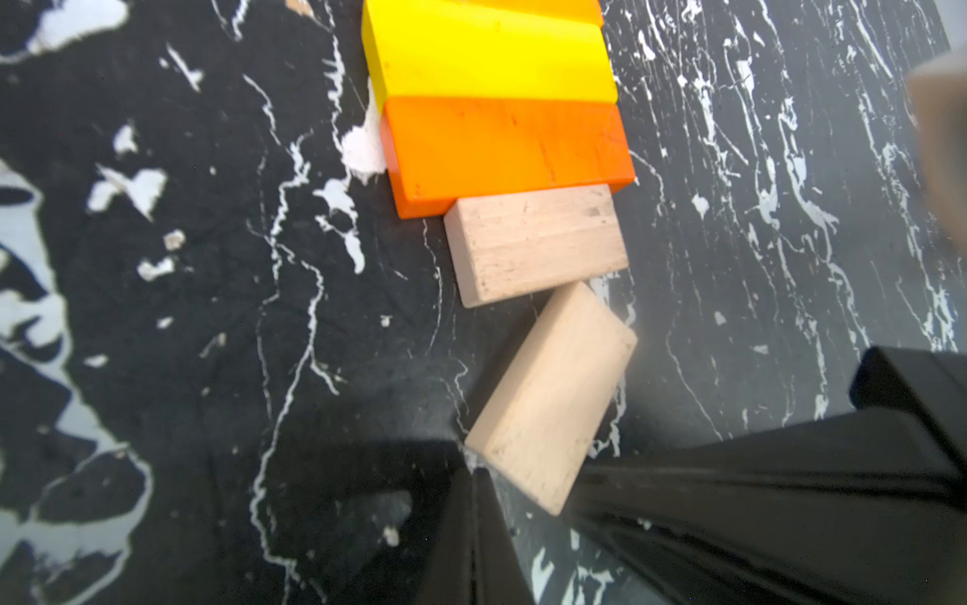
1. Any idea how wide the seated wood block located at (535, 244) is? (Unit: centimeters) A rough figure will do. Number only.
3
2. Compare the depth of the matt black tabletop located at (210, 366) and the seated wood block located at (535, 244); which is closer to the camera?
matt black tabletop
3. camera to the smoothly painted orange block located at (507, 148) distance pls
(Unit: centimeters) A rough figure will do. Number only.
10
